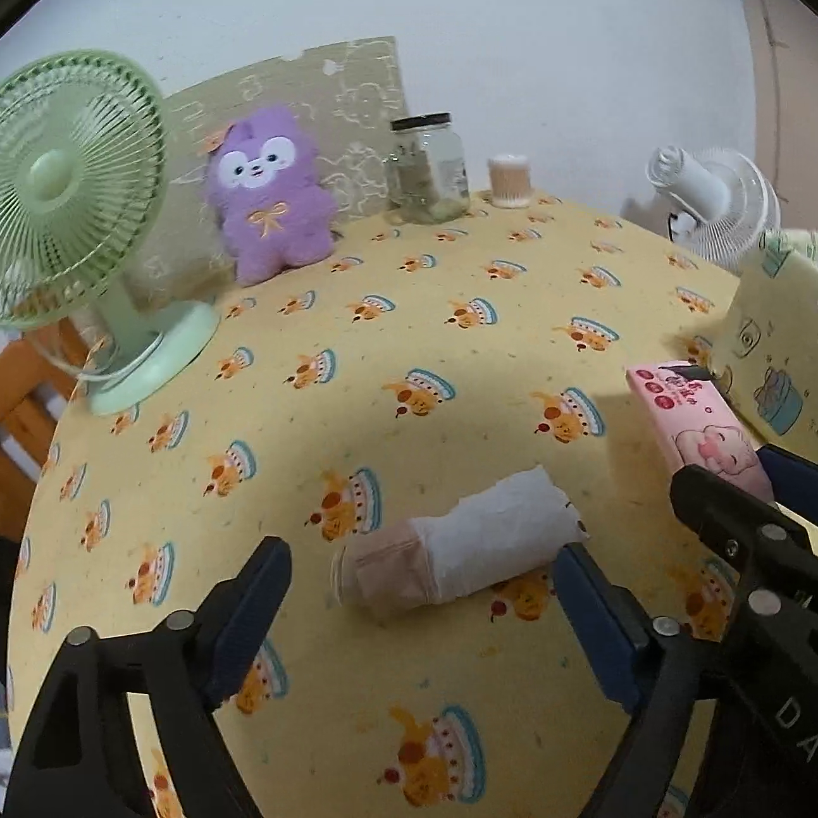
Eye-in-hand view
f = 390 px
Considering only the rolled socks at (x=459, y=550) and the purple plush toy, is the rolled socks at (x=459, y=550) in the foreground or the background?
The foreground
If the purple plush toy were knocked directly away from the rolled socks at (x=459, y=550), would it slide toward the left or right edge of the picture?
Left
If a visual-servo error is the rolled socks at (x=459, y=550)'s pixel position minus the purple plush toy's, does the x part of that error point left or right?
Right
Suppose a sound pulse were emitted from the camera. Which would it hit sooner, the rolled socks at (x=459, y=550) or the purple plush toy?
The rolled socks
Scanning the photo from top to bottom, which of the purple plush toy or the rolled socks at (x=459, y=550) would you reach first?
The purple plush toy
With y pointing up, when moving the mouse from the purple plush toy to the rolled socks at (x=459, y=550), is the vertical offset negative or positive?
Negative
